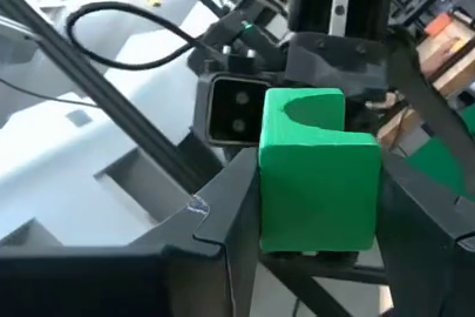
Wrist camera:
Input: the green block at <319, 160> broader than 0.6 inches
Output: yes
